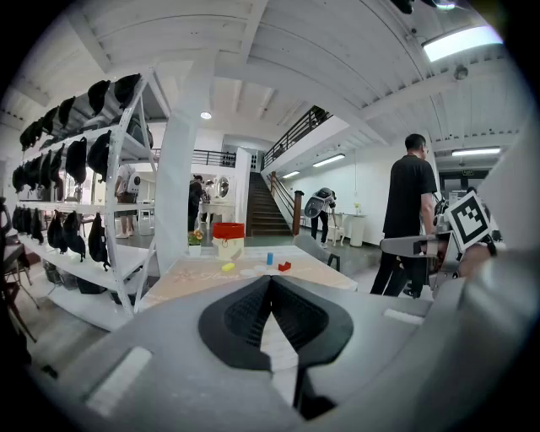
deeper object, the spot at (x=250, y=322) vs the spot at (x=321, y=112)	The spot at (x=321, y=112).
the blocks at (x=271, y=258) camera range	63.9 cm.
